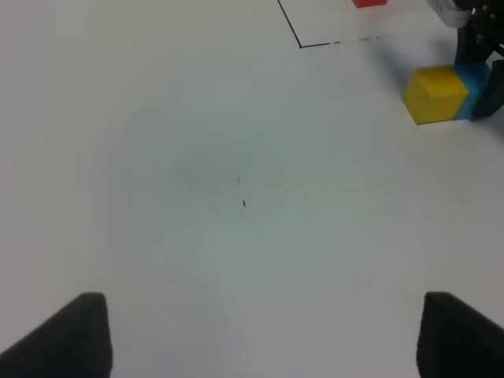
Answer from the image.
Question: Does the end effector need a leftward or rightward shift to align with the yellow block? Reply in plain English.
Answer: I'd say right.

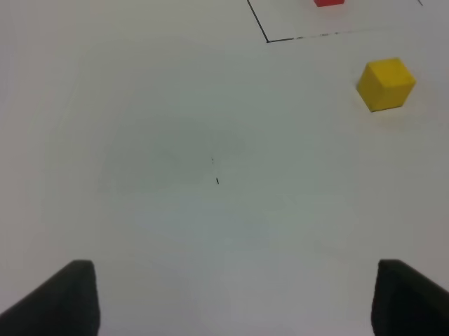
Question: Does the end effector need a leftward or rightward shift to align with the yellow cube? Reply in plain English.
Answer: I'd say right.

